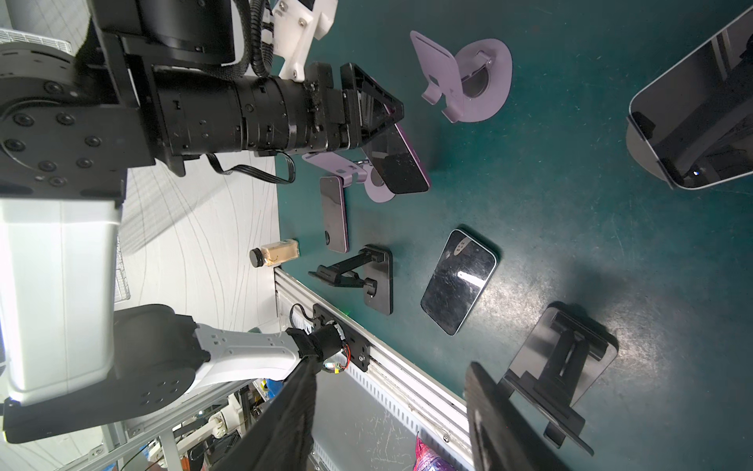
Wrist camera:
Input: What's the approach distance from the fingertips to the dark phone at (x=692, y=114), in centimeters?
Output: 12.3 cm
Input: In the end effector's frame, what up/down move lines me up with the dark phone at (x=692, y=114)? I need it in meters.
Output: 0.074 m up
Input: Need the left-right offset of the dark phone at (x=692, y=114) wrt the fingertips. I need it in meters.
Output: 0.198 m to the right
